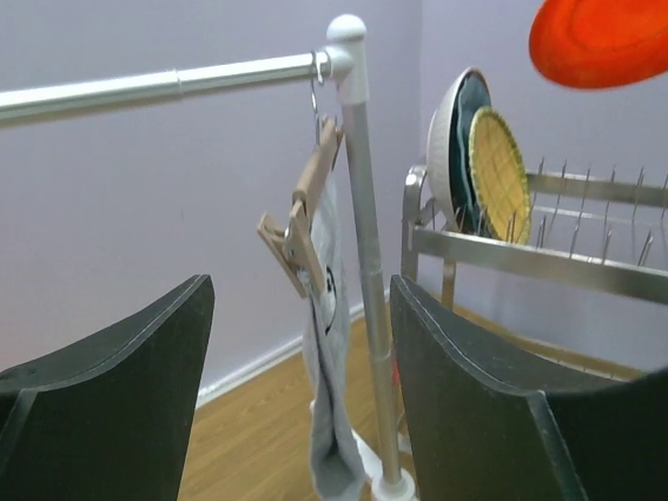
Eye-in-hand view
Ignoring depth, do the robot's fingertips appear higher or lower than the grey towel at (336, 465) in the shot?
higher
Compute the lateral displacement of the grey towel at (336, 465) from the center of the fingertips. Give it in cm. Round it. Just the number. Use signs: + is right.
+2
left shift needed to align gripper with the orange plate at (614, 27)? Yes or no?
no
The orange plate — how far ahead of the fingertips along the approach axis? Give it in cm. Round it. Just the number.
27
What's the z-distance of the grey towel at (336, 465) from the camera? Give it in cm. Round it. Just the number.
39
